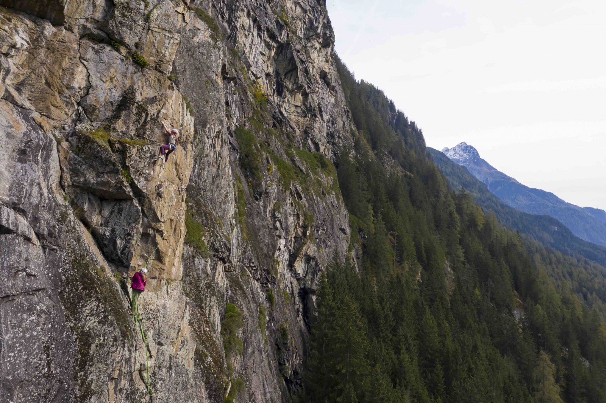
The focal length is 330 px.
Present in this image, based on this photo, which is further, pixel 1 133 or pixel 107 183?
pixel 107 183

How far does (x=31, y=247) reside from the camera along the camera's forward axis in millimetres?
8625

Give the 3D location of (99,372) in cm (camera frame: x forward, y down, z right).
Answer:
(939, 481, -572)

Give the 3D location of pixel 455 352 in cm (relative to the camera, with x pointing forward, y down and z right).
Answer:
(4184, 1897, 1916)

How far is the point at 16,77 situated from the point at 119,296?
7.51 metres

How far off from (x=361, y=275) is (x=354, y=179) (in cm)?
2663

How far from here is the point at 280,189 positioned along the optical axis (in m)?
39.8

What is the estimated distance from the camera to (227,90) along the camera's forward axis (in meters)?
35.1

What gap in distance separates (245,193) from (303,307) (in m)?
17.0

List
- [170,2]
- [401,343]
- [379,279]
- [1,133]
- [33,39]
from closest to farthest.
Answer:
[1,133] → [33,39] → [170,2] → [401,343] → [379,279]

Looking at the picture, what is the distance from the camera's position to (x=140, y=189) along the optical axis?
1278cm

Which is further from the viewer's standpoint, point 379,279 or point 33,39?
point 379,279

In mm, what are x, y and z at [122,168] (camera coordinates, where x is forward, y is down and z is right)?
(12273, -1219, -6636)

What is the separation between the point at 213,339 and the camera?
1794 centimetres

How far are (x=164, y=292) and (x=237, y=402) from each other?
9.02 meters

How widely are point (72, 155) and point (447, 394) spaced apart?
45.1 metres

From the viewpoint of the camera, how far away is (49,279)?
8.88m

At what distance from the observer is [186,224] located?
1917 cm

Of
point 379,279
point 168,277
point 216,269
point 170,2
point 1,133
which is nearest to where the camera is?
point 1,133

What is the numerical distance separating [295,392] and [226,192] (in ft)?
67.9

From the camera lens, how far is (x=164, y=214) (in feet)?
45.9

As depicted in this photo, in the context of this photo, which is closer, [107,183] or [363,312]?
[107,183]

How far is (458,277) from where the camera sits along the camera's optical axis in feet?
233
